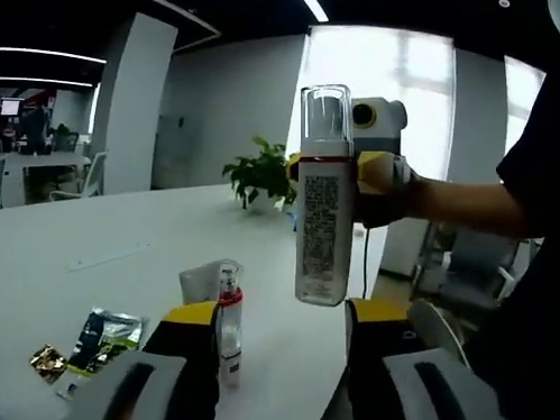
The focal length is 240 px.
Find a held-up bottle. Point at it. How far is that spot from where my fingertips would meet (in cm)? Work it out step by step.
Where the fingertips would meet: pixel (280, 285), depth: about 12.4 cm
Held-up bottle: pixel (323, 206), depth: about 12.2 cm
Ahead = object depth - fingertip depth = 12.2 - 12.4 = -0.2 cm
Right of the fingertips: about 2.2 cm
Down from the fingertips: about -4.4 cm
Total distance = sqrt(ahead^2 + right^2 + down^2) = sqrt((-0.2)^2 + 2.2^2 + (-4.4)^2) = 4.9 cm
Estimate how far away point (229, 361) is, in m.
0.229
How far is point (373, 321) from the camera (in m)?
0.078
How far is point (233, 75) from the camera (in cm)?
291.5
